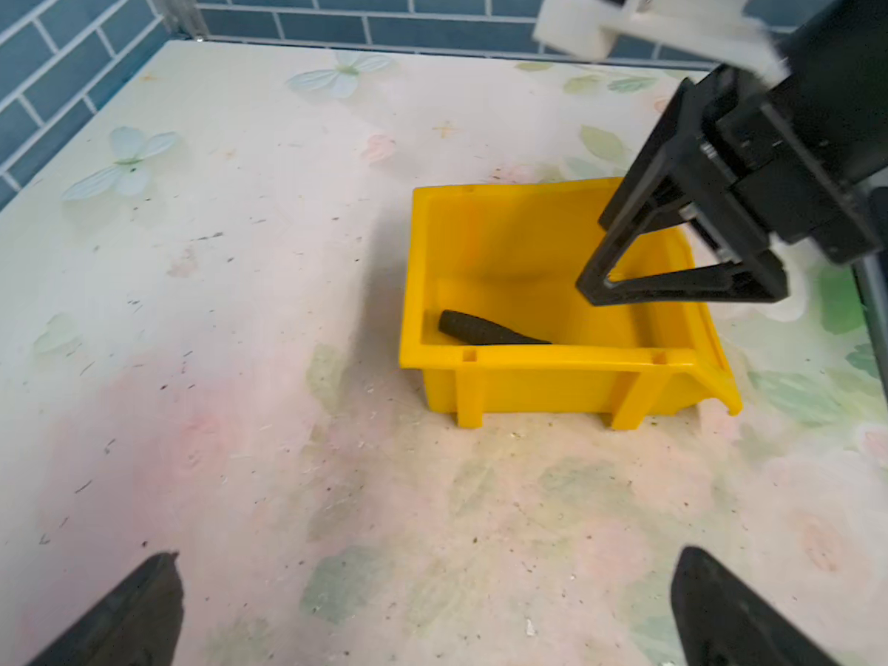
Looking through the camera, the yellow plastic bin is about 13.2 inches away.
